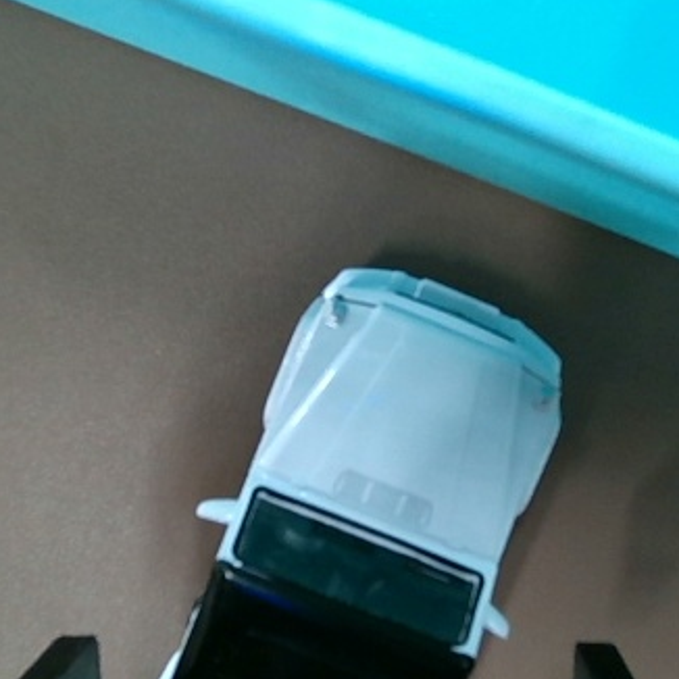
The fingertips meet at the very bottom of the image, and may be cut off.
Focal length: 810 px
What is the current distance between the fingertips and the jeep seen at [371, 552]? about 4.3 centimeters
